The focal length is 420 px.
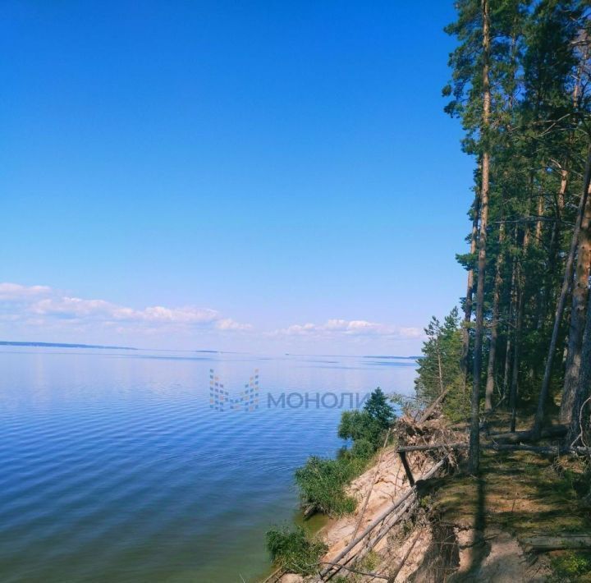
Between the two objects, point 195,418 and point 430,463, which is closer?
point 430,463

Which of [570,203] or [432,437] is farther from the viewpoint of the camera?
[570,203]

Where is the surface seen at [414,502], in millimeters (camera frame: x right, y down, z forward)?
(3723, 6635, 13180)

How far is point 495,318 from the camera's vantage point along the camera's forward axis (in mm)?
26297

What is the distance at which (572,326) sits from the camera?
16.0 metres

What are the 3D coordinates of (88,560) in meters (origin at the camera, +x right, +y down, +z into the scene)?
(-8.92, 11.56, 18.06)

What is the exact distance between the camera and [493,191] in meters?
28.6

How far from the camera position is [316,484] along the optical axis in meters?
23.8

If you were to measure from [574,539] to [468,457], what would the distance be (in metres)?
5.70

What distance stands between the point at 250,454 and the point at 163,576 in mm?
20913

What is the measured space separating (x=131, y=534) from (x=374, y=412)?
21113 millimetres

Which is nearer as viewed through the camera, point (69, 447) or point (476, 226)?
point (476, 226)

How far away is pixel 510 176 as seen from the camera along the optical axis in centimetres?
1966

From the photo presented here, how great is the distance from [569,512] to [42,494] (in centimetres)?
2761

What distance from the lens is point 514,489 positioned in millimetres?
12320

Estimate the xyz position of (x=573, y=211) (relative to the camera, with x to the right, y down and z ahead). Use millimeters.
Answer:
(15386, -4432, 23250)

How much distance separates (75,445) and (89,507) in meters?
15.4

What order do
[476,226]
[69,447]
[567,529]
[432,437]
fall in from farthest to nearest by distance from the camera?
[69,447]
[476,226]
[432,437]
[567,529]

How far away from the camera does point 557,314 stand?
15766mm

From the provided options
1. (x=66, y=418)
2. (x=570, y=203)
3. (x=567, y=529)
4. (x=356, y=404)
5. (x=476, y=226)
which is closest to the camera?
(x=567, y=529)

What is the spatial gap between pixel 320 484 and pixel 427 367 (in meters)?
25.4

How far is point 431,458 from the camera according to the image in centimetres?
1523

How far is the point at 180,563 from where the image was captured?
1802cm
